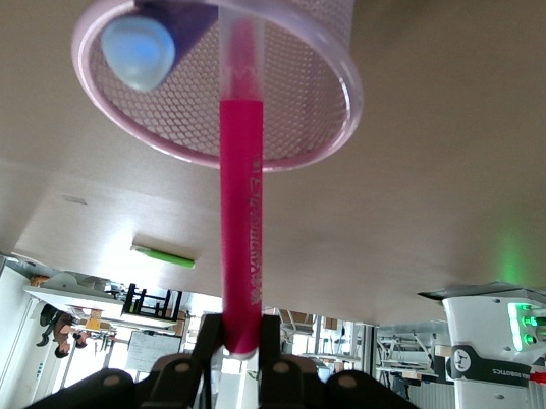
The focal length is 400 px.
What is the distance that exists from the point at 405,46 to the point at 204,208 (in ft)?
1.117

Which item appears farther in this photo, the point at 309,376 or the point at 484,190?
the point at 484,190

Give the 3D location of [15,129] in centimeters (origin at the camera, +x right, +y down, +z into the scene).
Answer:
(-24.5, -7.1, 36.9)

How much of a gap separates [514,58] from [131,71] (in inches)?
8.14

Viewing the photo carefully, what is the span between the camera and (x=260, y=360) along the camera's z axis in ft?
0.415

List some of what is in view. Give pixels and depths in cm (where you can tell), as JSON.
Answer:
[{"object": "mesh holder", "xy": [321, 102]}, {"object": "magenta pen", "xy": [241, 245], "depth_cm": 13.7}]

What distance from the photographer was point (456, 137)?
28.5 centimetres

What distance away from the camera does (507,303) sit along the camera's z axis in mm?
669

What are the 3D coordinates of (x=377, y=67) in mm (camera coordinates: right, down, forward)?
(62, -81, 231)

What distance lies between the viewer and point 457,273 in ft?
2.025

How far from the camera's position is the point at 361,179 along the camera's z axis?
36.8 cm

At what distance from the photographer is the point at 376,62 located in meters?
0.227

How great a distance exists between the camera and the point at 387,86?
0.805 feet

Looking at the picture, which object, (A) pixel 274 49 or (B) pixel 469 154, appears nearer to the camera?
(A) pixel 274 49

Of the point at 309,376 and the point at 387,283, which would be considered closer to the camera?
the point at 309,376

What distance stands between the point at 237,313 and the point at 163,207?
0.399 m

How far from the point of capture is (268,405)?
96mm

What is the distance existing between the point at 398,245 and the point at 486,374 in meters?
0.306
